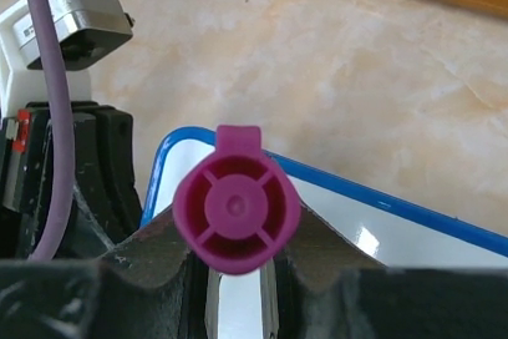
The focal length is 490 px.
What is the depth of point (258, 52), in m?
0.43
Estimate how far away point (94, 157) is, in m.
0.24
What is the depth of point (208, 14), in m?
0.47
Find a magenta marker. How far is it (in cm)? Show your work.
Position in the image: (235, 205)
Opposite edges: (206, 158), (267, 260)
Apparent size = sqrt((267 - 206)**2 + (260 - 158)**2) = 119 px
Actual size ~ 1.6 cm
Depth = focal length * actual size / apparent size = 490 * 1.6 / 119 = 6.6 cm
